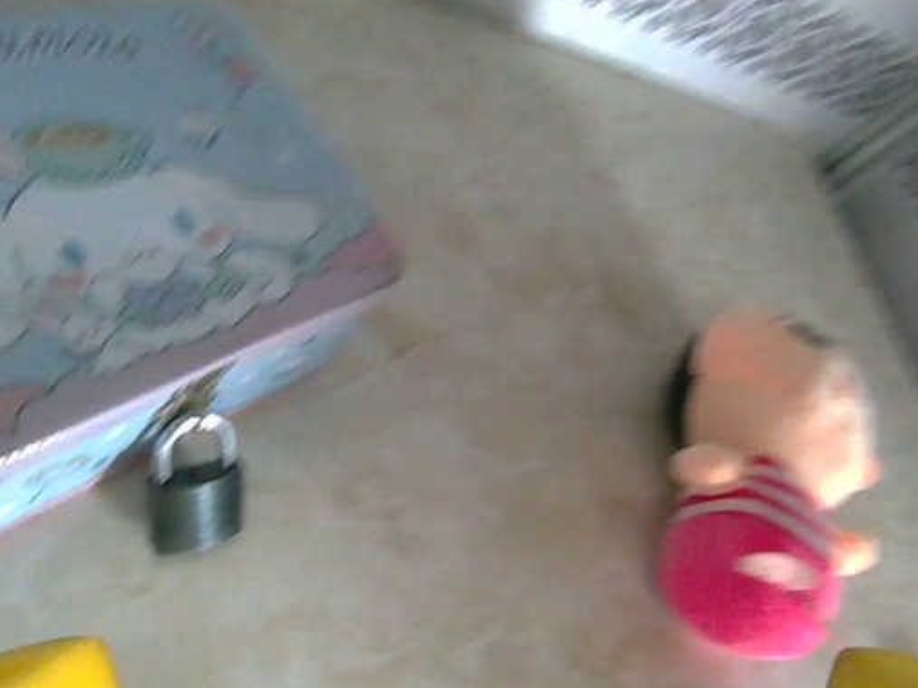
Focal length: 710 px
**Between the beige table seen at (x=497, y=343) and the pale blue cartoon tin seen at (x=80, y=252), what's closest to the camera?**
The pale blue cartoon tin.

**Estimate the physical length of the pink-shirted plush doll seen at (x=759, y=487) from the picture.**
7 inches.

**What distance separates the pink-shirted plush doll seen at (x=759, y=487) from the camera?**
13 inches.

